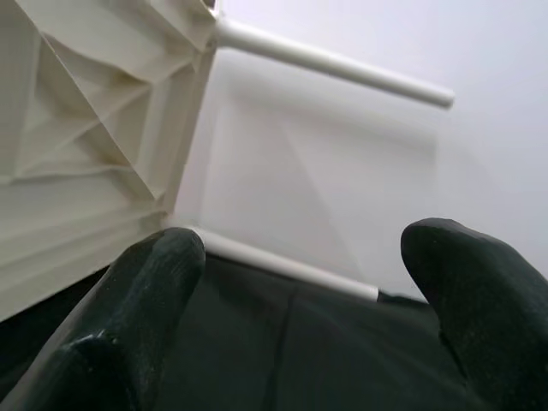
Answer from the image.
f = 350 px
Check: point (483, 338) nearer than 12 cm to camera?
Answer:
Yep.
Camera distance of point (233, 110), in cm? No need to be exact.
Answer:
Around 59 cm.
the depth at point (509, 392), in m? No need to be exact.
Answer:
Around 0.06 m.
